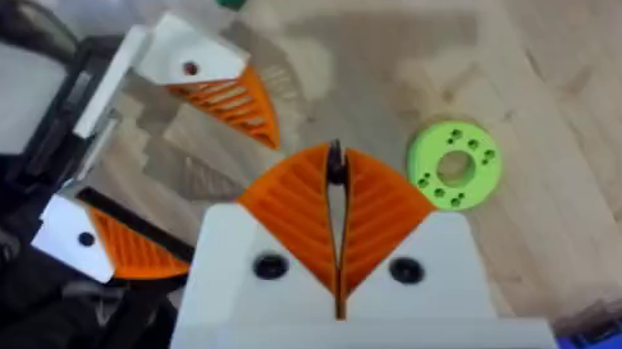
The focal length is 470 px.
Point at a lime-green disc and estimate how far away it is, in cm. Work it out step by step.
Pixel: (449, 137)
Endpoints: (422, 131), (487, 196)
Span in pixels = sqrt((487 - 422)**2 + (196 - 131)**2) = 92 px
Real span ~ 9.3 cm
Depth = focal length * real span / span in pixels = 470 * 9.3 / 92 = 47.5 cm
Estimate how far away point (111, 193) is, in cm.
47.9
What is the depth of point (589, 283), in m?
0.503
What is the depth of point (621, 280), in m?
0.502
